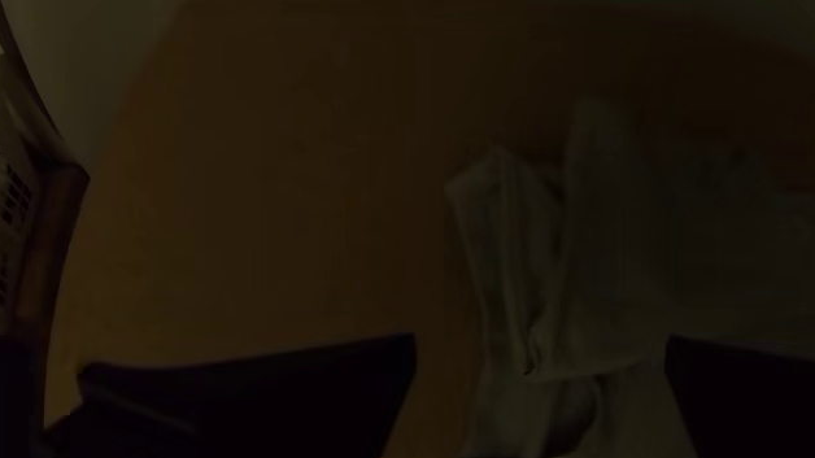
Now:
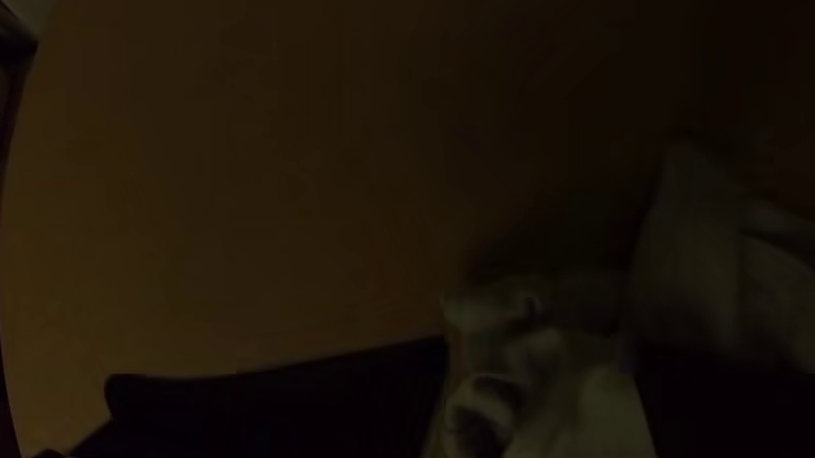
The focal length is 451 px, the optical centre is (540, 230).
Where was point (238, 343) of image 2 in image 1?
[293, 262]
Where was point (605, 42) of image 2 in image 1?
[529, 78]
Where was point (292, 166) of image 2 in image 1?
[338, 155]
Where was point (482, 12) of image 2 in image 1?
[449, 71]
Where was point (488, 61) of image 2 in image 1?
[457, 95]
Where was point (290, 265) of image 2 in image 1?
[337, 208]
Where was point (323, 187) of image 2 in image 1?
[360, 164]
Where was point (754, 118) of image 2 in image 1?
[643, 107]
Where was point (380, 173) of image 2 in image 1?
[397, 154]
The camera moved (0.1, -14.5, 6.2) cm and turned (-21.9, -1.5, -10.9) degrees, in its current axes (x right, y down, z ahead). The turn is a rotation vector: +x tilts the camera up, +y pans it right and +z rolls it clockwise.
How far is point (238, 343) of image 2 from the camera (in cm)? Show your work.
Same point in image 1: (293, 262)
Lens distortion: too large to triangulate
Depth by eye ≈ 15.8 cm
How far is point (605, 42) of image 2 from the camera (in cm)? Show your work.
Same point in image 1: (529, 78)
Lens distortion: too large to triangulate
Depth by eye ≈ 21.4 cm
